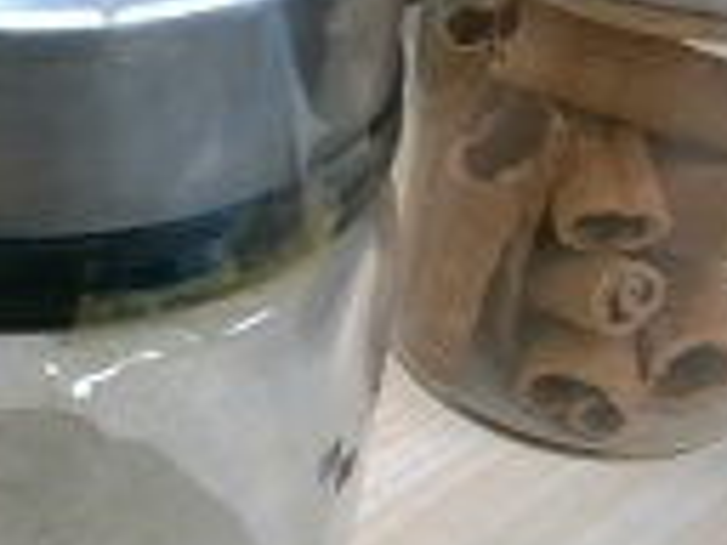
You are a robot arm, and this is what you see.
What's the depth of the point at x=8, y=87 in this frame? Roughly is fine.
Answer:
approx. 66 mm
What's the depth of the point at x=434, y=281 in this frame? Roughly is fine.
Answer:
approx. 199 mm
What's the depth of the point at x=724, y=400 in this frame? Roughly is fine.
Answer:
approx. 202 mm
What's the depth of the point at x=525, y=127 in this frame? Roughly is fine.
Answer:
approx. 177 mm
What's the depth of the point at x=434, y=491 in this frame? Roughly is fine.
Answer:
approx. 194 mm
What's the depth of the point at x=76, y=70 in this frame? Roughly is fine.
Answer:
approx. 66 mm
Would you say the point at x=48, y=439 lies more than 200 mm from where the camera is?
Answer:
no
